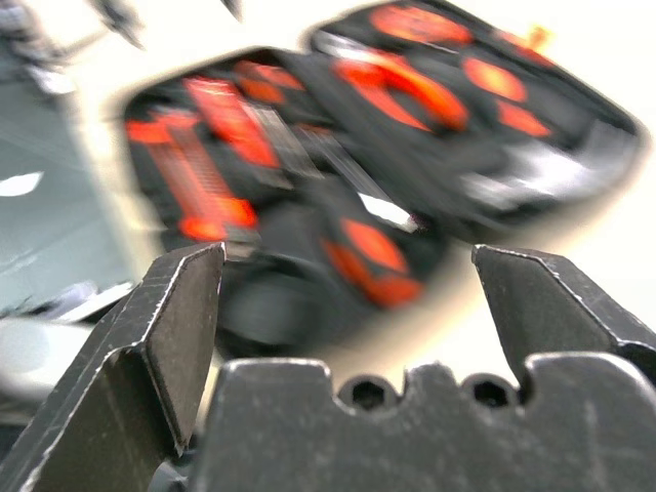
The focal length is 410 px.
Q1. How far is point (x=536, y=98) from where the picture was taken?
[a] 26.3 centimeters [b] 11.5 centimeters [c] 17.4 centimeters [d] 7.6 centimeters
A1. [a] 26.3 centimeters

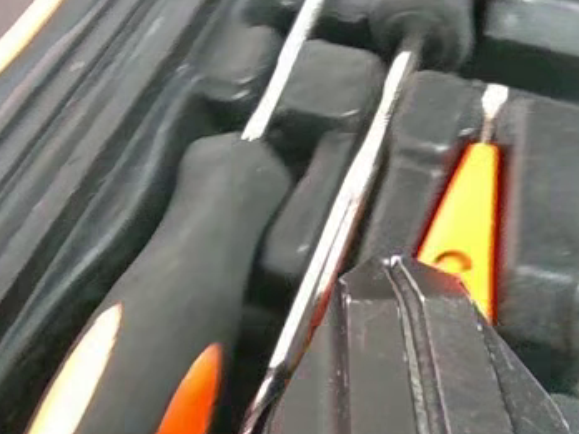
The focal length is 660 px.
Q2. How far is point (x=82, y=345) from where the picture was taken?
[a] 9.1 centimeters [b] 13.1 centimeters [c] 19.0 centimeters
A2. [a] 9.1 centimeters

